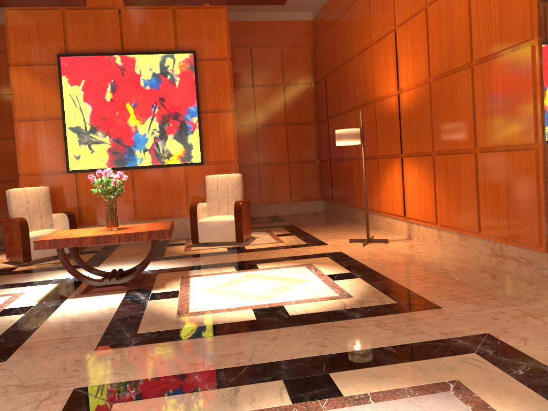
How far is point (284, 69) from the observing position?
9.74m

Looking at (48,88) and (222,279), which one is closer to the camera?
(222,279)

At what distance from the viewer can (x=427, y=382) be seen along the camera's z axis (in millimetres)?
2211

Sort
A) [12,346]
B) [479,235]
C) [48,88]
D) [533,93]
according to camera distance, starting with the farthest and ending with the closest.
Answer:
[48,88] → [479,235] → [533,93] → [12,346]

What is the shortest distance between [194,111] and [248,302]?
4217 millimetres

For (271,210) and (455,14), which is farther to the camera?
(271,210)

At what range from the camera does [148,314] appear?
355 cm

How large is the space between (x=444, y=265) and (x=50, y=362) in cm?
343

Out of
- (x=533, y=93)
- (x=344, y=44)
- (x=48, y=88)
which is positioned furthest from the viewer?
(x=344, y=44)

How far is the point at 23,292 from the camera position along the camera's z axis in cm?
452

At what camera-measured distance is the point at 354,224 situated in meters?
7.76

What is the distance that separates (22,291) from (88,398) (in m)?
2.73

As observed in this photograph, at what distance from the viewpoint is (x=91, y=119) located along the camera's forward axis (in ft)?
23.0

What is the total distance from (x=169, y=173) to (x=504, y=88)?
4889 mm

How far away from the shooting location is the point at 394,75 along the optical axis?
6.06 meters

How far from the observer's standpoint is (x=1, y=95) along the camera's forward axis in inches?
350

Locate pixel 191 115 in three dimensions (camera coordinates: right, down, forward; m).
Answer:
(-1.26, -1.09, 7.25)

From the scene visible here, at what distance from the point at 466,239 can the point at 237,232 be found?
2.93m

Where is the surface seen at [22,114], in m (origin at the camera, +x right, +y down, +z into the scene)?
(-3.66, -1.05, 6.91)

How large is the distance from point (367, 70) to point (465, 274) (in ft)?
12.3

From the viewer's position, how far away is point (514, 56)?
3823mm

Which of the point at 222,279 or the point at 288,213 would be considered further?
the point at 288,213

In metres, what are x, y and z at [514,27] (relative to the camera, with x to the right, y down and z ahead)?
(1.92, -1.28, 3.79)
